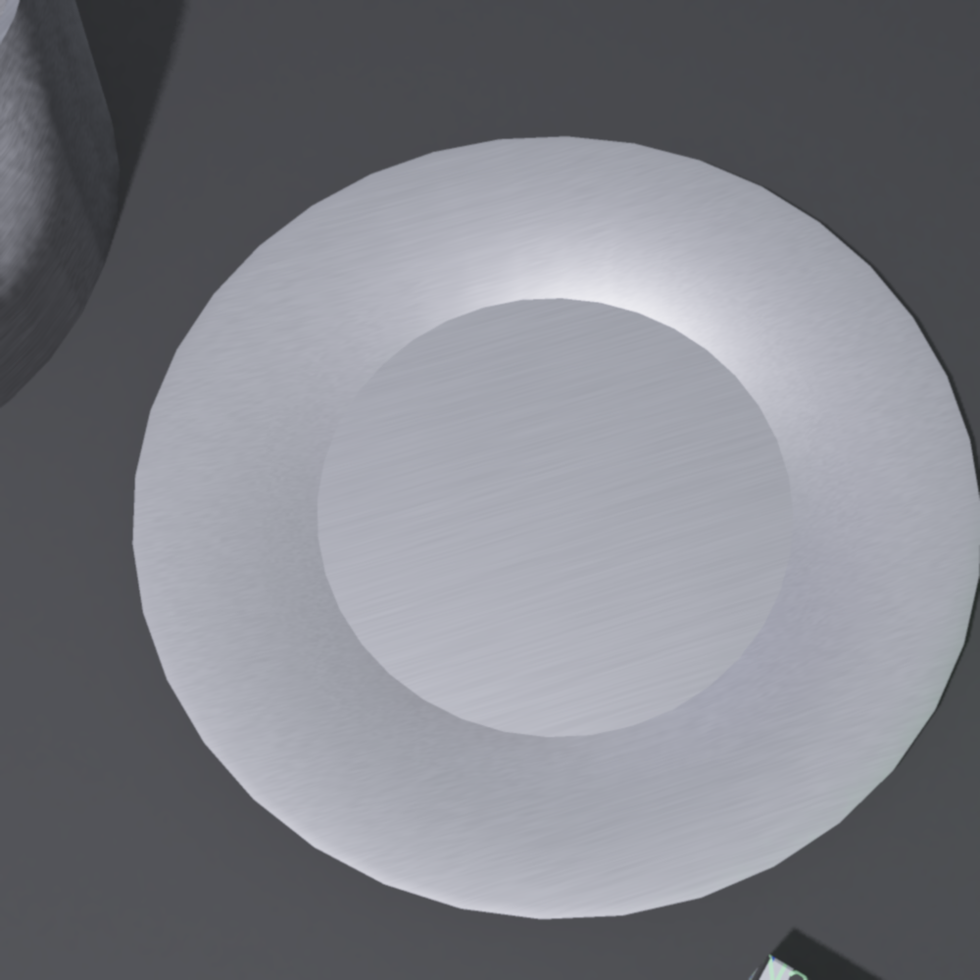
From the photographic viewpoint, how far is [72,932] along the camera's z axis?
0.450 m

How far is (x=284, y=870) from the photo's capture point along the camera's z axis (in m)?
0.456

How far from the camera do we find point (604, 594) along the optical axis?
0.480 m

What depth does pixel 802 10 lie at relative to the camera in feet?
1.839

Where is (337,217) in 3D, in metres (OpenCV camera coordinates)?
(-0.044, -0.079, 0.517)

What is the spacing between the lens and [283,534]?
48.5cm

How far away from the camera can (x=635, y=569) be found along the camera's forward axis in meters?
0.483

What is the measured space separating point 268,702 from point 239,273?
12.6cm

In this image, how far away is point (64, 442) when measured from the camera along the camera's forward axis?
50.4 cm

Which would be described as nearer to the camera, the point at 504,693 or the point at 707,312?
the point at 504,693

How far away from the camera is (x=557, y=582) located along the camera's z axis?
482mm

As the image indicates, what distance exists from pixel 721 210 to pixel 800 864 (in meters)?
0.187

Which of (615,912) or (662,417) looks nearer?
(615,912)

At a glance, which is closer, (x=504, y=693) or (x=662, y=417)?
(x=504, y=693)

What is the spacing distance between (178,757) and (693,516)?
15.2 cm

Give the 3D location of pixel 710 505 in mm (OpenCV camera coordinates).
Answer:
(60, 4, 490)

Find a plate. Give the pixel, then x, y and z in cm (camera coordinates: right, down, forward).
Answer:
[557, 527], at (1.8, 1.0, 48.8)

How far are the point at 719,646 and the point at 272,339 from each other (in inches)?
5.92
